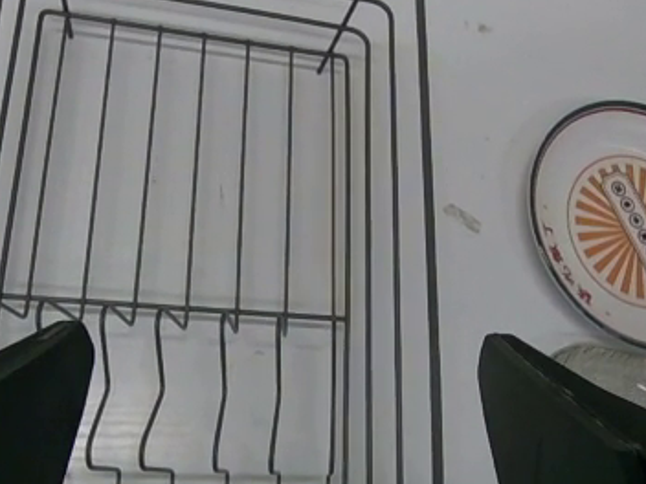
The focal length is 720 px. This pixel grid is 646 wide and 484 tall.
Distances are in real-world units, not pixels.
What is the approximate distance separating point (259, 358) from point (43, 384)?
0.335 meters

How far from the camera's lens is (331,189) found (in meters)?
0.506

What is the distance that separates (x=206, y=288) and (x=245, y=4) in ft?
0.716

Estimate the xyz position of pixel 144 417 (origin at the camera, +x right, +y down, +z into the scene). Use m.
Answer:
(-0.107, 0.105, 0.426)

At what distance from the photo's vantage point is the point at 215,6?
0.525 meters

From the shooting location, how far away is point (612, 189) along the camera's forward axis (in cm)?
56.8

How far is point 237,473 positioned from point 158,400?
65 millimetres

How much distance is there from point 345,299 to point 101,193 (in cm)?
17.3

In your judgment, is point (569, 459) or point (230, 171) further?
point (230, 171)

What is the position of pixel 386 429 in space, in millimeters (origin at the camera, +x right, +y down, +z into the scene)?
(41, 121, 464)

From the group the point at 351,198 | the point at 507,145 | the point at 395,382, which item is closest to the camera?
the point at 395,382

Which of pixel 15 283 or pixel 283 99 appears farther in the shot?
pixel 283 99

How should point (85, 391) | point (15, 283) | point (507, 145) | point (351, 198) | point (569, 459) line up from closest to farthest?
1. point (569, 459)
2. point (85, 391)
3. point (15, 283)
4. point (351, 198)
5. point (507, 145)

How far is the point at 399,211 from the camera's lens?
51.5 cm

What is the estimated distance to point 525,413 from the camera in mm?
117

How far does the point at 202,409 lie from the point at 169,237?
4.41 inches

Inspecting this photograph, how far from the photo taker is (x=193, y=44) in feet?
1.681

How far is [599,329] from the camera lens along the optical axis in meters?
0.529

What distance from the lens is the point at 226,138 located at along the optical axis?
1.628ft

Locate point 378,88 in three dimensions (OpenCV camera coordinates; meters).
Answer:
(0.042, -0.114, 0.542)

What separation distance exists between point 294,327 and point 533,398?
361mm

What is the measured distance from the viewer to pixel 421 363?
1.591 feet
